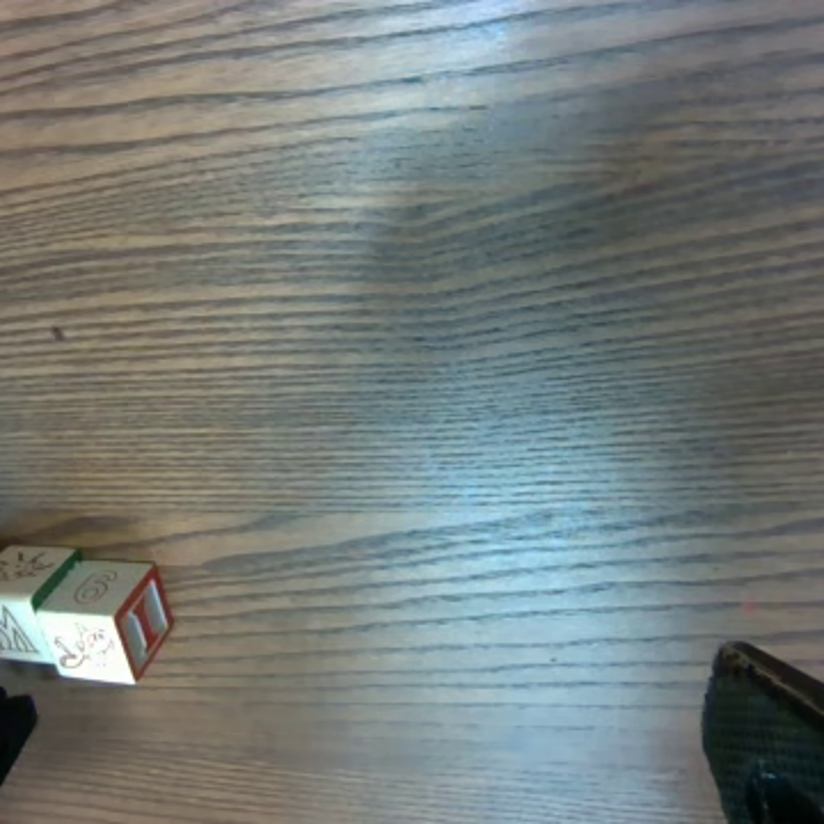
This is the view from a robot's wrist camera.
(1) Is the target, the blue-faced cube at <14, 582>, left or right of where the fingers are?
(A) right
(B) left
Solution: B
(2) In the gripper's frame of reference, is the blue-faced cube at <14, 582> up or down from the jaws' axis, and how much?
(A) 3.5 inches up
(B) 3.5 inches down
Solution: B
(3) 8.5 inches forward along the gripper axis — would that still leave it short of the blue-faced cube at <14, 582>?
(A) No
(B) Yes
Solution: A
